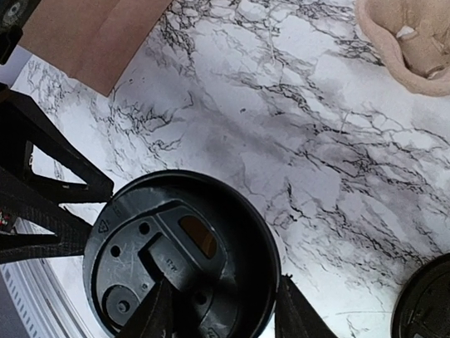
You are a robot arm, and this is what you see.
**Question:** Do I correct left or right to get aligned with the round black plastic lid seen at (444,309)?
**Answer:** right

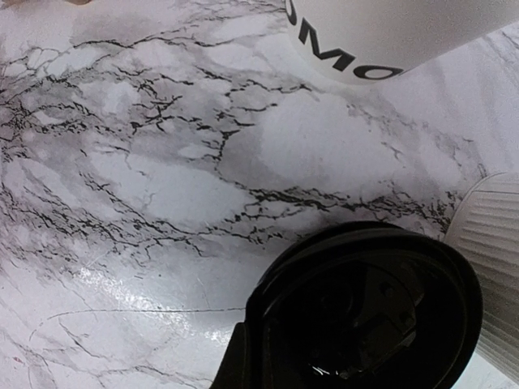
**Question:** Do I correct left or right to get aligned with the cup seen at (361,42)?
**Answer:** right

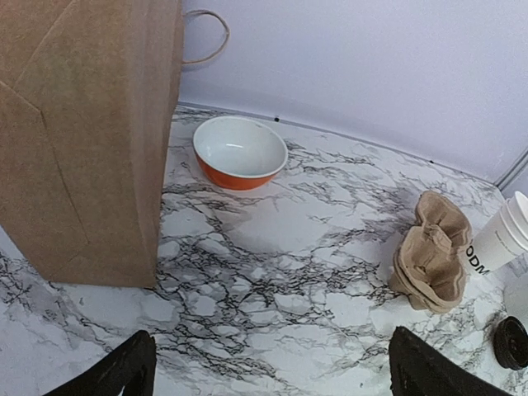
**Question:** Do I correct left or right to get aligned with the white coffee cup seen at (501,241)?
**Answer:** right

